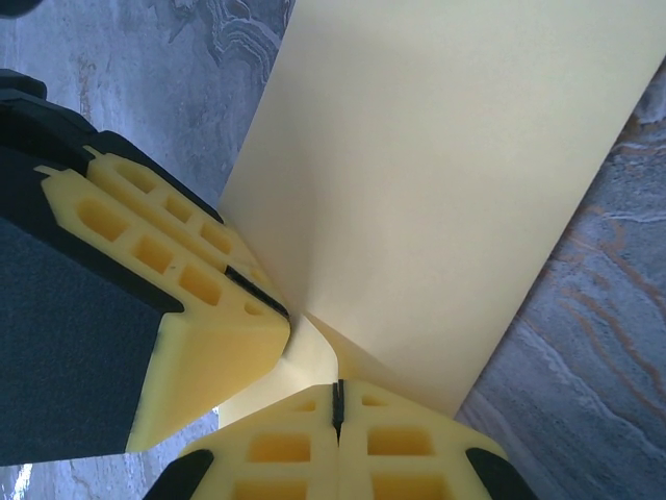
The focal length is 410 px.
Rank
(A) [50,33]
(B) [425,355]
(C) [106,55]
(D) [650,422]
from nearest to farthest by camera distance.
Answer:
(D) [650,422], (B) [425,355], (C) [106,55], (A) [50,33]

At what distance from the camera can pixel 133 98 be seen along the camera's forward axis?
0.594 feet

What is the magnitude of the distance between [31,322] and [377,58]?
0.300 ft

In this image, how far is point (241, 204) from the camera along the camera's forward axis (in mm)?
128

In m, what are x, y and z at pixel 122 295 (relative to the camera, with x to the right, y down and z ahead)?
(-0.036, 0.008, 0.068)

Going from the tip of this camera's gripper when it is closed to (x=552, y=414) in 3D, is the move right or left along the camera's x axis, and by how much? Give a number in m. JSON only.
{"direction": "right", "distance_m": 0.038}

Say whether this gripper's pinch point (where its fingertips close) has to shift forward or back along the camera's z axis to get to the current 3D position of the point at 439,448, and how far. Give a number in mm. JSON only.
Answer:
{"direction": "back", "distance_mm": 31}

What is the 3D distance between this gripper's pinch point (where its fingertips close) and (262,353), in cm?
2.2

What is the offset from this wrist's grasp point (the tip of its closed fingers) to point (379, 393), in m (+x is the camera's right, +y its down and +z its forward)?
(0.008, -0.006, -0.010)

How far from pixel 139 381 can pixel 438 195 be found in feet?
0.232

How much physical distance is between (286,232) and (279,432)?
58 millimetres

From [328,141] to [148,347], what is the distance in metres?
0.066

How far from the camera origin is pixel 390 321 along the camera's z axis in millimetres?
92

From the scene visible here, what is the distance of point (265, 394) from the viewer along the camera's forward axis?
0.111 m

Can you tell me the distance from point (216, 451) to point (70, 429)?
0.036 m

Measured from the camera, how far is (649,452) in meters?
0.065

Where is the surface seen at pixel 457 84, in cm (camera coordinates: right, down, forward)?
(2.6, -3.6, 8.7)

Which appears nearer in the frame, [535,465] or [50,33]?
[535,465]

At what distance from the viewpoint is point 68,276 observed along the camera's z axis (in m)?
0.065

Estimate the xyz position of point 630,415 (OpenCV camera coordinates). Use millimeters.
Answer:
(49, 27, 66)

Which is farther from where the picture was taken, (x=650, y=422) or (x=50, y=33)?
(x=50, y=33)

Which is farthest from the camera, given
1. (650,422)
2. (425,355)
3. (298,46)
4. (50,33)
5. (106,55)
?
(50,33)

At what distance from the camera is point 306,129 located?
11.3 cm

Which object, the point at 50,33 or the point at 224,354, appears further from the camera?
the point at 50,33

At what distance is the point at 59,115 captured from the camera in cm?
9.4

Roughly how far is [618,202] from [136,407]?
0.318ft

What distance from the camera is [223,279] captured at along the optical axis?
0.095 meters
